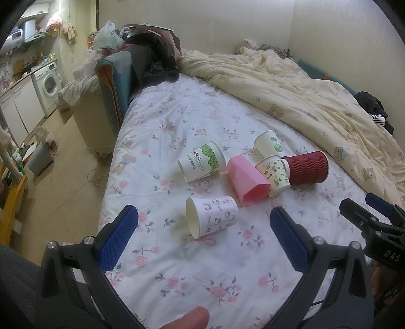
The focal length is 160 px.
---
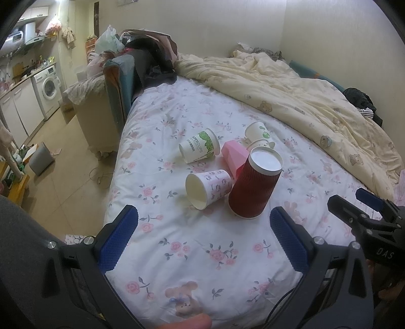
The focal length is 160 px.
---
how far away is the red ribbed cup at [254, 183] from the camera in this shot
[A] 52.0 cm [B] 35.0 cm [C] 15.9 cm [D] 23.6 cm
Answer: D
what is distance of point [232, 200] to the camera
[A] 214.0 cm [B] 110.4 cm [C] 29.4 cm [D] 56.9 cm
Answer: C
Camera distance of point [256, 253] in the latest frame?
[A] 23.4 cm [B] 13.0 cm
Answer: A
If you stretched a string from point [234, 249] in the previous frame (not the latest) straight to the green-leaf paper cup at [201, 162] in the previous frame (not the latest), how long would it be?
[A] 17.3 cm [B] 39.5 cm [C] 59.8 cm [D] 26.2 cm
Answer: A
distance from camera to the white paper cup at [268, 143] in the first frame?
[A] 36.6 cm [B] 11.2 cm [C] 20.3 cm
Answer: A
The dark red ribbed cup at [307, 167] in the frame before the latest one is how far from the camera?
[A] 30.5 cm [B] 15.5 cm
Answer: A
